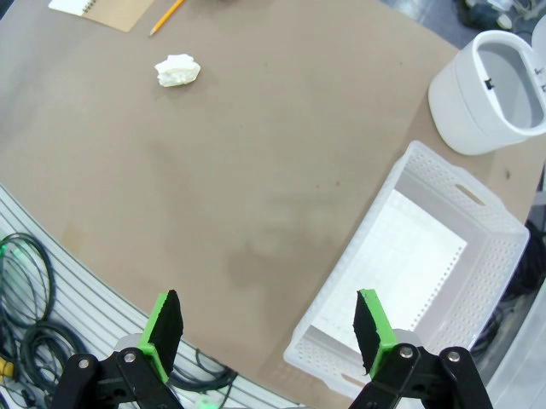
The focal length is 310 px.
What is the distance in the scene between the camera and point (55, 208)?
415 mm

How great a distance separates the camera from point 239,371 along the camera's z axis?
396 mm

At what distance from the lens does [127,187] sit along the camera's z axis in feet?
1.34

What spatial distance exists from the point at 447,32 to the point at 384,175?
1508mm

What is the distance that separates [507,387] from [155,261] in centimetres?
162.2

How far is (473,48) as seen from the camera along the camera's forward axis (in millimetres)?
258

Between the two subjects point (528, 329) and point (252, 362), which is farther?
point (528, 329)

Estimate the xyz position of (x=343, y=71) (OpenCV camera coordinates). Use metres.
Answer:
(0.098, -0.198, 0.398)

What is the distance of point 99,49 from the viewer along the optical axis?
1.368ft

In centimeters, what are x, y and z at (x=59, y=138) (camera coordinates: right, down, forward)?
(-35.4, -12.2, 41.7)

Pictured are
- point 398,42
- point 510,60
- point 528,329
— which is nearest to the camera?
point 510,60

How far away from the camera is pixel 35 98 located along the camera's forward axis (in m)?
0.42

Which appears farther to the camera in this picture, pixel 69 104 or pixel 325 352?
pixel 69 104

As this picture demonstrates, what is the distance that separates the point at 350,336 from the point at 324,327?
0.04 metres

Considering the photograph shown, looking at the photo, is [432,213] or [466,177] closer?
[466,177]

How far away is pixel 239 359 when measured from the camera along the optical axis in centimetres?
39.7

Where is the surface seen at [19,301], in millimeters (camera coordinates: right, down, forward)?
(-644, 226, 572)

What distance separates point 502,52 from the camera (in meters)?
0.29

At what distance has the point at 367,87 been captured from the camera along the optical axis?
1.301 feet

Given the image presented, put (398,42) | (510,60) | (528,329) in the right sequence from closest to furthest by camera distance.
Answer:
(510,60)
(398,42)
(528,329)

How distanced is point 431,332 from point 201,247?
0.34m

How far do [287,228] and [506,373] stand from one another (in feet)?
5.03

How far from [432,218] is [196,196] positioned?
319mm
